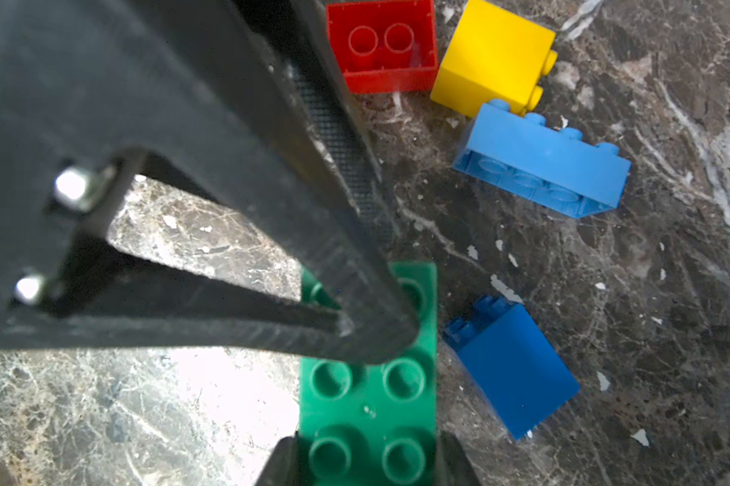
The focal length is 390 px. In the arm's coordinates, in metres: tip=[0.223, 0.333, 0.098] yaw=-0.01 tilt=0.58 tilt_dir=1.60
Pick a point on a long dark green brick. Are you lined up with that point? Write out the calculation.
Long dark green brick: pixel (369, 418)
Where the gripper would land: (362, 455)
Error right in the image ≈ 0.002 m
Error up in the image ≈ 0.010 m
Image right, in the arm's axes = (cos(yaw), sin(yaw)) = (cos(-0.01), sin(-0.01)) = (1.000, -0.010)
Image up, in the arm's axes = (-sin(yaw), cos(yaw)) = (0.010, 1.000)
Move = error right · image right + error up · image up = 0.002 · (1.000, -0.010) + 0.010 · (0.010, 1.000) = (0.002, 0.010) m
Goal = tip + move = (0.223, 0.333) + (0.002, 0.010) = (0.225, 0.343) m
Length of the move = √(0.002² + 0.010²) = 0.010 m
Lined up (within 0.02 m)? 0.010 < 0.02, so yes
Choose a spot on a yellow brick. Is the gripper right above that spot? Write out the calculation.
Yellow brick: pixel (491, 54)
Where the gripper would land: (362, 455)
Error right in the image ≈ 0.052 m
Error up in the image ≈ 0.127 m
Image right, in the arm's axes = (cos(yaw), sin(yaw)) = (cos(-0.01), sin(-0.01)) = (1.000, -0.010)
Image up, in the arm's axes = (-sin(yaw), cos(yaw)) = (0.010, 1.000)
Move = error right · image right + error up · image up = 0.052 · (1.000, -0.010) + 0.127 · (0.010, 1.000) = (0.053, 0.126) m
Goal = tip + move = (0.223, 0.333) + (0.053, 0.126) = (0.276, 0.459) m
Length of the move = √(0.053² + 0.126²) = 0.137 m
Lined up (within 0.02 m)? 0.137 ≥ 0.02, so no
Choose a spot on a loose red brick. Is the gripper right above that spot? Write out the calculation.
Loose red brick: pixel (385, 45)
Where the gripper would land: (362, 455)
Error right in the image ≈ 0.008 m
Error up in the image ≈ 0.136 m
Image right, in the arm's axes = (cos(yaw), sin(yaw)) = (cos(-0.01), sin(-0.01)) = (1.000, -0.010)
Image up, in the arm's axes = (-sin(yaw), cos(yaw)) = (0.010, 1.000)
Move = error right · image right + error up · image up = 0.008 · (1.000, -0.010) + 0.136 · (0.010, 1.000) = (0.009, 0.136) m
Goal = tip + move = (0.223, 0.333) + (0.009, 0.136) = (0.232, 0.469) m
Length of the move = √(0.009² + 0.136²) = 0.136 m
Lined up (within 0.02 m)? 0.136 ≥ 0.02, so no
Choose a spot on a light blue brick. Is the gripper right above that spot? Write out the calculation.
Light blue brick: pixel (542, 164)
Where the gripper would land: (362, 455)
Error right in the image ≈ 0.071 m
Error up in the image ≈ 0.084 m
Image right, in the arm's axes = (cos(yaw), sin(yaw)) = (cos(-0.01), sin(-0.01)) = (1.000, -0.010)
Image up, in the arm's axes = (-sin(yaw), cos(yaw)) = (0.010, 1.000)
Move = error right · image right + error up · image up = 0.071 · (1.000, -0.010) + 0.084 · (0.010, 1.000) = (0.072, 0.083) m
Goal = tip + move = (0.223, 0.333) + (0.072, 0.083) = (0.295, 0.416) m
Length of the move = √(0.072² + 0.083²) = 0.110 m
Lined up (within 0.02 m)? 0.110 ≥ 0.02, so no
